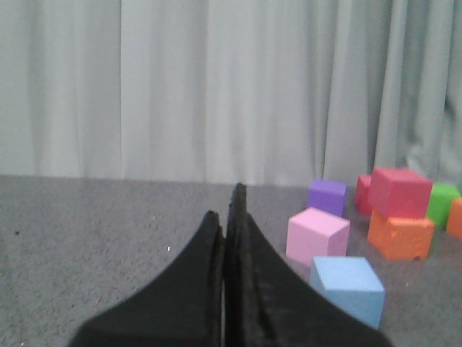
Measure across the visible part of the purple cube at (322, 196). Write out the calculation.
Physical span ≈ 6.0 cm
Edges: (308, 194), (344, 200)
Span in the image = sqrt((344 - 308)^2 + (200 - 194)^2) = 36 px
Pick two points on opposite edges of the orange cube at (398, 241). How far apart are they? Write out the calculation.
Physical span ≈ 6.1 cm
Edges: (396, 258), (403, 219)
Span in the image = sqrt((403 - 396)^2 + (258 - 219)^2) = 40 px
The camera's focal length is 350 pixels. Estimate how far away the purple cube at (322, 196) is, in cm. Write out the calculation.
Depth = focal length * physical span / span in the image = 350 * 6.0 / 36 = 58.3 cm
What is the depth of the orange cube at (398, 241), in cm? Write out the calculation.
Depth = focal length * physical span / span in the image = 350 * 6.1 / 40 = 53.4 cm
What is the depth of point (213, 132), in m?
0.769
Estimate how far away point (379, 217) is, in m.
0.536
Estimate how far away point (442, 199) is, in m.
0.614
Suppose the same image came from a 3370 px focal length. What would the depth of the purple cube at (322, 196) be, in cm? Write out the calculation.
Depth = focal length * physical span / span in the image = 3370 * 6.0 / 36 = 561.7 cm
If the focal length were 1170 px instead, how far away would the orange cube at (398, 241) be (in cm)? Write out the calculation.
Depth = focal length * physical span / span in the image = 1170 * 6.1 / 40 = 178.4 cm
